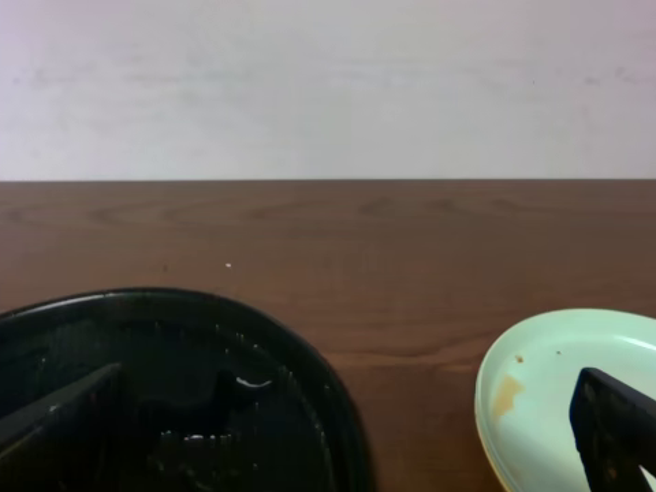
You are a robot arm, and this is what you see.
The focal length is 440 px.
From the viewpoint of this photo, the plates near x=351, y=451 is 25.3 centimeters away.
The z-distance from the camera to the surface at x=78, y=253 is 47.4 centimeters.
The surface at x=115, y=263 lies at roughly 45.6 centimeters from the camera.
Going straight from the plates near x=351, y=451 to the surface at x=328, y=168 covers 42.7 centimeters.
Looking at the surface at x=306, y=222 and the surface at x=328, y=168, what sits nearer the lens is the surface at x=306, y=222.
The z-distance from the camera to the surface at x=578, y=213 is 51.8 centimeters.
The surface at x=153, y=140 sits 60.7 centimeters from the camera.
